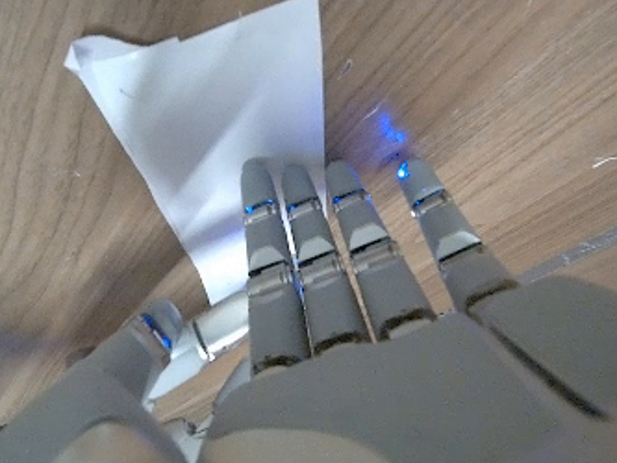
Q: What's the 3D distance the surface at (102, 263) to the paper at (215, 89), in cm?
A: approx 12.9cm
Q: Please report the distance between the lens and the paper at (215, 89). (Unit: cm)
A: About 15.4cm.
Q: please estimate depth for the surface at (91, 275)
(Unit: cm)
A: That's 23.1cm.
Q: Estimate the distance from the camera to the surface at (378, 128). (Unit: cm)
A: I'd estimate 18.3cm.
